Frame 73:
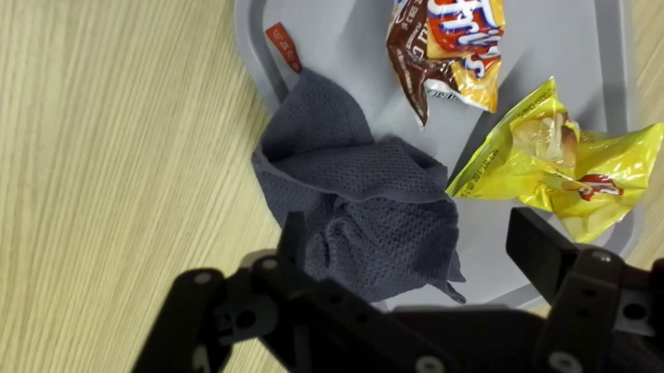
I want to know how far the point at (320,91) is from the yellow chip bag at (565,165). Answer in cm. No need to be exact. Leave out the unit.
22

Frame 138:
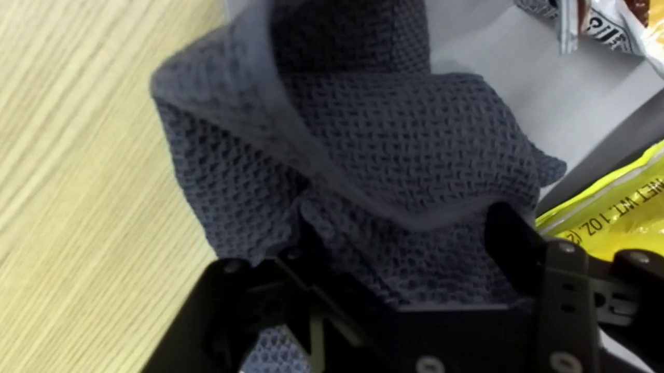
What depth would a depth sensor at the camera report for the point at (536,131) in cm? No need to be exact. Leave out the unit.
17

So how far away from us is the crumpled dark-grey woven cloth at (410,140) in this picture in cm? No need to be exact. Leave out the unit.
14

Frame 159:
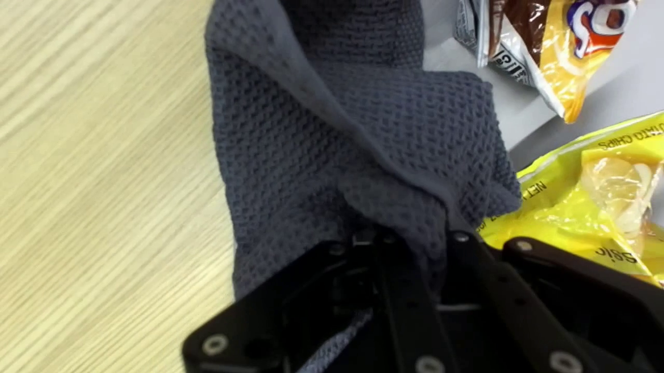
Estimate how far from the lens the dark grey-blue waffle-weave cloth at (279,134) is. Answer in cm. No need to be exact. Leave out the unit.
15

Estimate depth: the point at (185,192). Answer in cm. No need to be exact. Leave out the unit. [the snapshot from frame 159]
21

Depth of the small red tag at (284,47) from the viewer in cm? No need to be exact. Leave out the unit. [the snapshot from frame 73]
29

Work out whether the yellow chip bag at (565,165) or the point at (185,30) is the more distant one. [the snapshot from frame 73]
yellow chip bag at (565,165)

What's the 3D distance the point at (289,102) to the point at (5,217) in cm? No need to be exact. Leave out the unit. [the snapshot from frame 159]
17

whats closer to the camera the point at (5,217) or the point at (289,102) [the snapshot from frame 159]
point at (289,102)

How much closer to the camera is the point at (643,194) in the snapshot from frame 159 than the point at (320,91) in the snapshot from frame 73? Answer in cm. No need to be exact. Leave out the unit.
9

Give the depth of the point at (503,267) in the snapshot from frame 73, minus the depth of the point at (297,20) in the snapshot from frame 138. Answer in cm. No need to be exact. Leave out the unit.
27

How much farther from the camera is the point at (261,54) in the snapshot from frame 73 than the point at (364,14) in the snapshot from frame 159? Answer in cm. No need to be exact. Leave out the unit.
11

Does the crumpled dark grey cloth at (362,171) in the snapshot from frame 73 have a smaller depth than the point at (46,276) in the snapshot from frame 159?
no

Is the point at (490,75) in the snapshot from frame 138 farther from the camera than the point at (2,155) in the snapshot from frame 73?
no

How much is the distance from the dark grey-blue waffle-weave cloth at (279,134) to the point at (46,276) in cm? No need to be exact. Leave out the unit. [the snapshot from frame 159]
17

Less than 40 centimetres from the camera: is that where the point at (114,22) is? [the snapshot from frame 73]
yes

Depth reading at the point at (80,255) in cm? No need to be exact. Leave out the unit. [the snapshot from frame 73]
33

